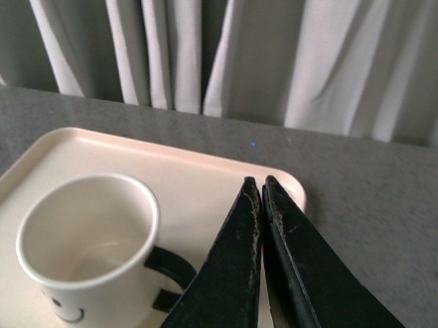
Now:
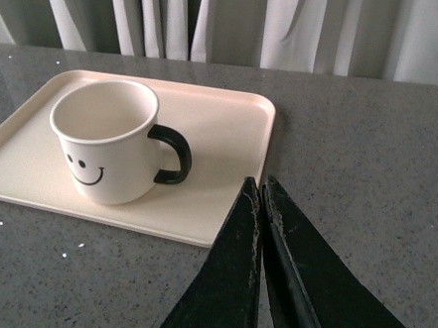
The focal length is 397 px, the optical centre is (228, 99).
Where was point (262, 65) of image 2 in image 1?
[288, 124]
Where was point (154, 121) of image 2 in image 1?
[153, 242]
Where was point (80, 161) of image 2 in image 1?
[55, 299]
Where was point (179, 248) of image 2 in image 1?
out of view
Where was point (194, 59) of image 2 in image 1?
[207, 113]
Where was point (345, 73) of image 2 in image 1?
[386, 138]
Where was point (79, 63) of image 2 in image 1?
[75, 114]
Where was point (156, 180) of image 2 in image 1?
[155, 307]
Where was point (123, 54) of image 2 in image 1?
[126, 102]
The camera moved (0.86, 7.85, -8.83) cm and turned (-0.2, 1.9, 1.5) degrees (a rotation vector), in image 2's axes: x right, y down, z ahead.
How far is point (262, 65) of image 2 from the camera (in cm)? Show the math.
Match in image 1: (288, 124)
Lens distortion: small
Without the rotation = (288, 124) rotated by (0.2, -1.9, -1.5) degrees = (275, 121)
Disparity in y = 121 − 65 = 56 px
Pixels from centre = 121 − 99 = 22 px
Depth = (focal length × move down − pixels from centre × move ahead) / disparity = (397 × 7.85 − 22 × (-8.83)) / 56 = (3116.45 − (-194.26)) / 56 = 3310.71 / 56 = 59.1 cm
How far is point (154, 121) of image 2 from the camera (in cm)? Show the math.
Match in image 1: (153, 242)
Lens distortion: small
Without the rotation = (153, 242) rotated by (0.2, -1.9, -1.5) degrees = (143, 243)
Disparity in y = 243 − 121 = 122 px
Pixels from centre = 243 − 99 = 144 px
Depth = (focal length × move down − pixels from centre × move ahead) / disparity = (397 × 7.85 − 144 × (-8.83)) / 122 = (3116.45 − (-1271.52)) / 122 = 4387.97 / 122 = 36.0 cm
